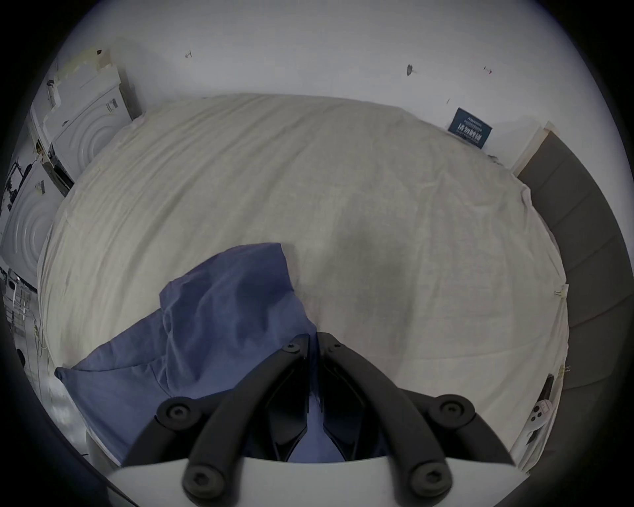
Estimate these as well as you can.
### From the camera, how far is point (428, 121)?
Roughly 0.522 metres.

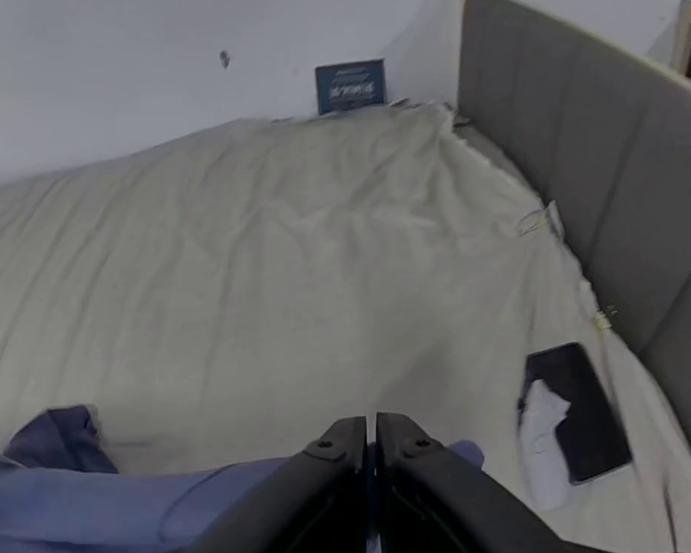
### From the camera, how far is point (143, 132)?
Roughly 1.022 metres.

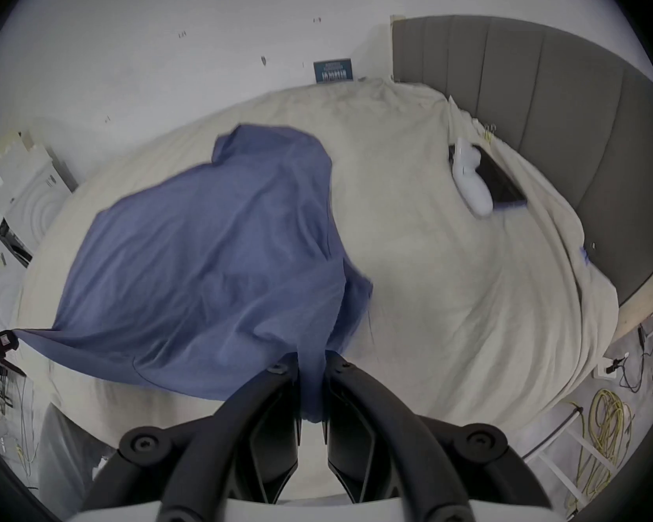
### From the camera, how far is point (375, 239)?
Roughly 0.256 metres.

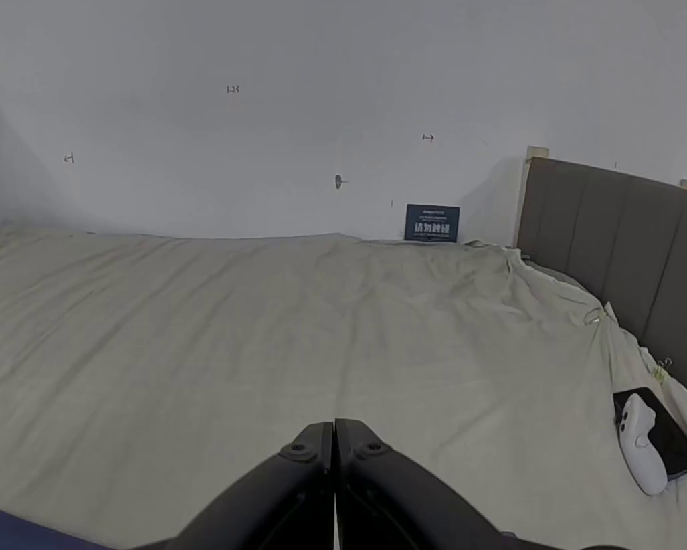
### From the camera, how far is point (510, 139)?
Roughly 1.093 metres.

